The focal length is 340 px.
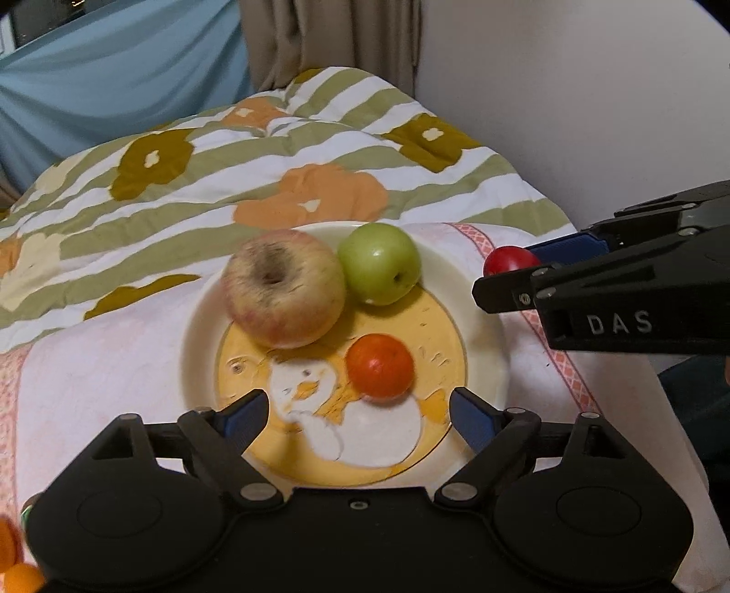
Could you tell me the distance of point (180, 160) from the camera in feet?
2.098

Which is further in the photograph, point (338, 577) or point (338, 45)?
point (338, 45)

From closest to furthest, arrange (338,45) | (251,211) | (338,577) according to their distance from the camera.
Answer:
1. (338,577)
2. (251,211)
3. (338,45)

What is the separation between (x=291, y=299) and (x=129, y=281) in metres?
0.504

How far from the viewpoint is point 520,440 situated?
8.1cm

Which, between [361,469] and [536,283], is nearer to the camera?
[536,283]

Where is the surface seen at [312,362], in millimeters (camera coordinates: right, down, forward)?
(-30, 29, 215)

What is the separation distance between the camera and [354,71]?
2.691 ft

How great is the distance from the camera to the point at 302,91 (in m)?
0.878

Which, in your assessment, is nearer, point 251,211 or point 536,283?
point 536,283

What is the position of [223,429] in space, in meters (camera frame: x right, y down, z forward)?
(-0.047, 0.038, 0.106)

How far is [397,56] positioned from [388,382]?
1340mm

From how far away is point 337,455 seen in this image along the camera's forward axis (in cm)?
18.1

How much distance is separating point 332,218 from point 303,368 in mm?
413

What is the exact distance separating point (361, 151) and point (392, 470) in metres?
0.644

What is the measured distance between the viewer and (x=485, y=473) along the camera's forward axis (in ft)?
0.223

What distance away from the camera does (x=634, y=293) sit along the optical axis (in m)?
0.065

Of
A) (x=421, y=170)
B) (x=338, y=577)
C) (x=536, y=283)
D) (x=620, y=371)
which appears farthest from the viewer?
(x=421, y=170)

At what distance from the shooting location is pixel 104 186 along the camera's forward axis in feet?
2.143

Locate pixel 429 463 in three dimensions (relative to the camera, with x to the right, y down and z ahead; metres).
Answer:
(0.038, 0.081, 0.173)

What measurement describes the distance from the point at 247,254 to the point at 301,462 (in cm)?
12.0

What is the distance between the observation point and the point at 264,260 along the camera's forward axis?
0.182 m

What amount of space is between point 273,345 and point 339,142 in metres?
0.623
